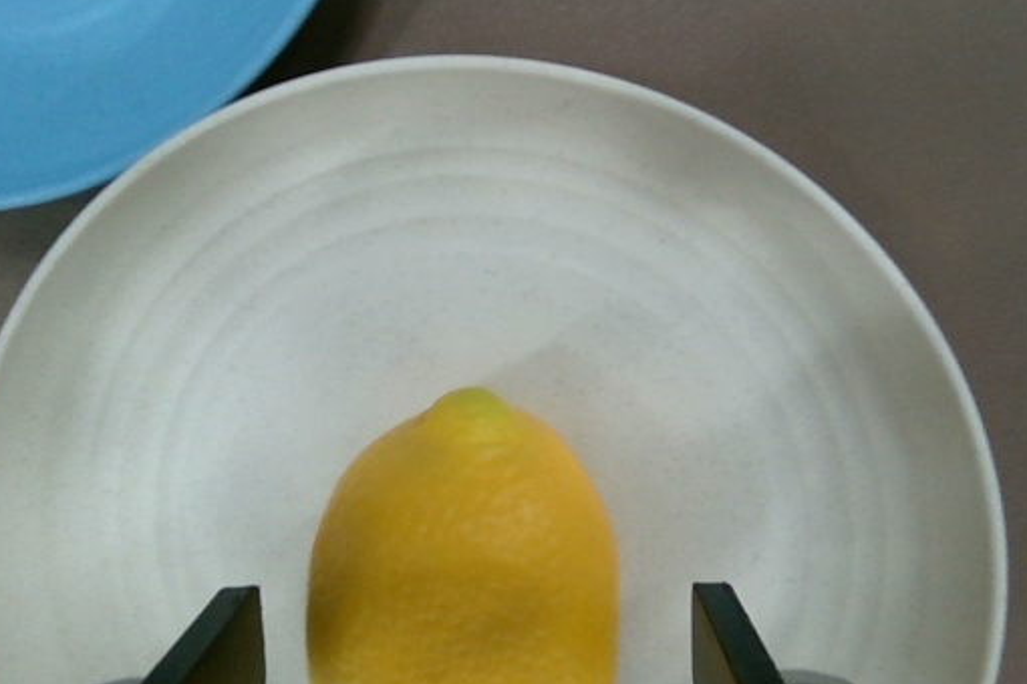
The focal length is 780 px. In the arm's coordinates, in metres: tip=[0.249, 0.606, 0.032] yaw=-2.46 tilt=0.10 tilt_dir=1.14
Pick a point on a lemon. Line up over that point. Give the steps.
Lemon: at (464, 606)
Spot straight below the gripper: (477, 602)
Error right in the image ≈ 0.001 m
Error up in the image ≈ 0.013 m
Image right, in the arm's axes = (cos(yaw), sin(yaw)) = (cos(-2.46), sin(-2.46)) = (-0.777, -0.630)
Image up, in the arm's axes = (-sin(yaw), cos(yaw)) = (0.630, -0.777)
Move = error right · image right + error up · image up = 0.001 · (-0.777, -0.630) + 0.013 · (0.630, -0.777) = (0.007, -0.011) m
Target = tip + move = (0.249, 0.606) + (0.007, -0.011) = (0.256, 0.595) m
Length of the move = √(0.007² + (-0.011)²) = 0.013 m
Lined up before moving (within 0.02 m)? 0.013 < 0.02, so yes
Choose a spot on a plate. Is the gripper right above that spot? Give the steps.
Plate: at (806, 379)
Spot straight below the gripper: (477, 602)
Error right in the image ≈ 0.069 m
Error up in the image ≈ 0.046 m
Image right, in the arm's axes = (cos(yaw), sin(yaw)) = (cos(-2.46), sin(-2.46)) = (-0.777, -0.630)
Image up, in the arm's axes = (-sin(yaw), cos(yaw)) = (0.630, -0.777)
Move = error right · image right + error up · image up = 0.069 · (-0.777, -0.630) + 0.046 · (0.630, -0.777) = (-0.025, -0.079) m
Target = tip + move = (0.249, 0.606) + (-0.025, -0.079) = (0.224, 0.527) m
Length of the move = √((-0.025)² + (-0.079)²) = 0.083 m
Lined up (within 0.02 m)? 0.083 ≥ 0.02, so no
